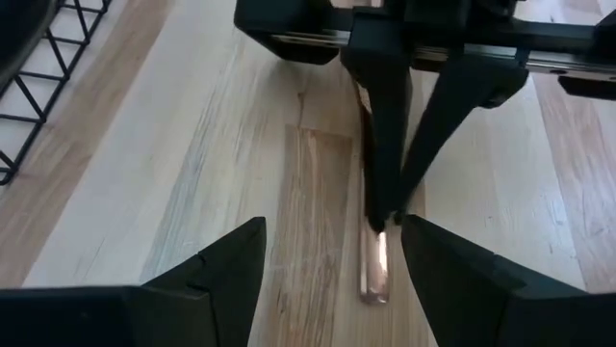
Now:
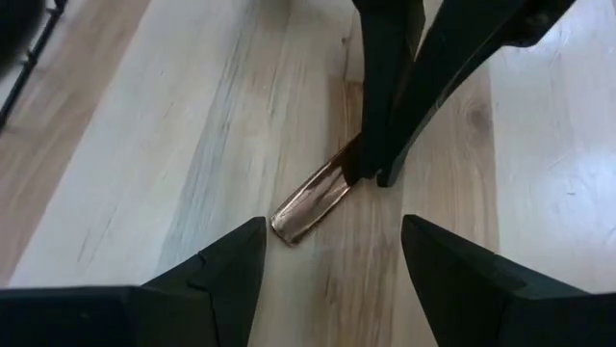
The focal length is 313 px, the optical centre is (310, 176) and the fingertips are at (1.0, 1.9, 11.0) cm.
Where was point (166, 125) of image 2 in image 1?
[149, 169]
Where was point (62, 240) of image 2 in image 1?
[59, 265]
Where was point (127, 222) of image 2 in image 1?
[114, 249]
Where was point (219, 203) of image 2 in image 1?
[191, 232]
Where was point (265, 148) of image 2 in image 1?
[230, 185]
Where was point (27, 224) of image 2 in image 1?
[31, 252]
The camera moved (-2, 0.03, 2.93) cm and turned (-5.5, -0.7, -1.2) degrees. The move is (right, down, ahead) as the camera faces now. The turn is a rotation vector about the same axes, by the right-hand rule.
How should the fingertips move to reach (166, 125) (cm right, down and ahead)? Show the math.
In image 1: (149, 169)
Lens distortion: small
Without the rotation = (149, 169) rotated by (5.5, 0.7, 1.2) degrees = (153, 136)
Disparity in x = 153 - 166 = -13 px
Pixels from centre = 153 - 310 = -157 px
Depth = (focal length * move right - pixels from centre * move ahead) / disparity = (313 * (-2) - (-157) * 2.93) / (-13) = (-626 - (-460.01)) / (-13) = -165.99 / (-13) = 12.8 cm
Right of the camera = (x - centre x) * depth / focal length = (166 - 310) * 12.8 / 313 = -5.9 cm
Down from the camera = (y - centre y) * depth / focal length = (125 - 176) * 12.8 / 313 = -2.1 cm
From the fingertips = (right, down, depth) - fingertips = (-5.9, -2.1, 12.8) - (1.0, 1.9, 11.0) = (-6.9, -4.0, 1.8) cm
Would closing now pinch that exact spot? no
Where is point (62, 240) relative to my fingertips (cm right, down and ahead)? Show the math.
In image 1: (59, 265)
Lens distortion: small
Without the rotation = (59, 265) rotated by (5.5, 0.7, 1.2) degrees = (69, 228)
Disparity in y = 228 - 240 = -12 px
Pixels from centre = 228 - 176 = 52 px
Depth = (focal length * move down - pixels from centre * move ahead) / disparity = (313 * 0.03 - 52 * 2.93) / (-12) = (9.39 - 152.36) / (-12) = -142.97 / (-12) = 11.9 cm
Right of the camera: about -9.6 cm
Down from the camera: about 2.5 cm
From the fingertips = (right, down, depth) - fingertips = (-9.6, 2.5, 11.9) - (1.0, 1.9, 11.0) = (-10.6, 0.6, 0.9) cm
Would closing now pinch that exact spot? no
